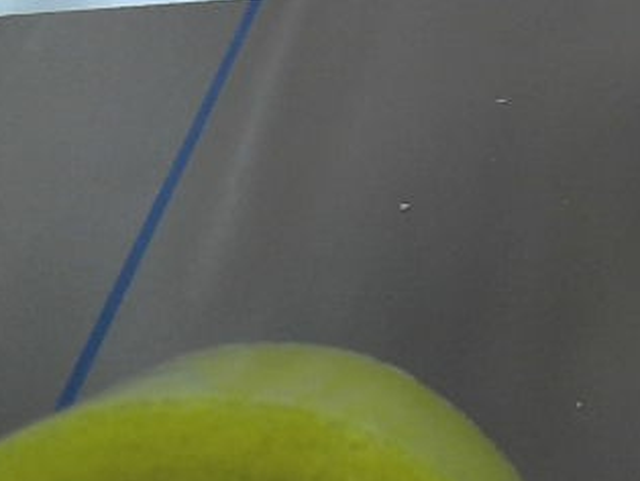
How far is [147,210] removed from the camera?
0.601 meters

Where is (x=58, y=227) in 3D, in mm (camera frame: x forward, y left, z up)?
(631, 166, 9)

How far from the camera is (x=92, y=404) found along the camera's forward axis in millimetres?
122

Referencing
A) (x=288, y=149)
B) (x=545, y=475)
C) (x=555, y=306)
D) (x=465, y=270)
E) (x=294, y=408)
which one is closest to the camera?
(x=294, y=408)

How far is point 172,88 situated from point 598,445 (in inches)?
15.89

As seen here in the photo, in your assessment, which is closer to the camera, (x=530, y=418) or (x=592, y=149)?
(x=530, y=418)

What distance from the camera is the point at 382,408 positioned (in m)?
0.123

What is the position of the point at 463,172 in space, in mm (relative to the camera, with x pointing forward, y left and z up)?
(504, -78, 37)

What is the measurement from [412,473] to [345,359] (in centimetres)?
3.3

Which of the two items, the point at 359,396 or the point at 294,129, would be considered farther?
the point at 294,129

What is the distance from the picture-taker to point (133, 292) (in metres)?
0.564

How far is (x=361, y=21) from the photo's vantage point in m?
0.618

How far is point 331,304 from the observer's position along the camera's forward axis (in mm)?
492

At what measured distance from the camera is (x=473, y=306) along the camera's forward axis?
17.80 inches

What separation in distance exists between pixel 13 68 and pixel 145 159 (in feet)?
0.693

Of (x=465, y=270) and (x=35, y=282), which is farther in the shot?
(x=35, y=282)

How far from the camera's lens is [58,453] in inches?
4.62

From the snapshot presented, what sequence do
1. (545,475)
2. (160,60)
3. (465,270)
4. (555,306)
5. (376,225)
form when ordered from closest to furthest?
(545,475), (555,306), (465,270), (376,225), (160,60)

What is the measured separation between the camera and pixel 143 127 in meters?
0.653

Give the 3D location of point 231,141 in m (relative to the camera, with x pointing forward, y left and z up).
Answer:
(0.604, 0.055, 0.063)

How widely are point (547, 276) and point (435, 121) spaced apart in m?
0.133

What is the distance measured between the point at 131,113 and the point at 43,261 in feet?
0.401

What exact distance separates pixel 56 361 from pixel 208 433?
0.467 m
